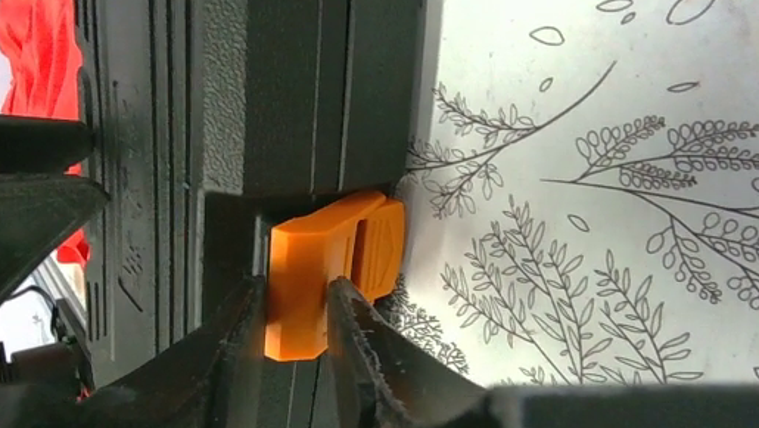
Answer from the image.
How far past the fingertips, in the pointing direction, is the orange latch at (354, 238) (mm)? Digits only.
12
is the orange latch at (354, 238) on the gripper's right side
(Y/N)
Y
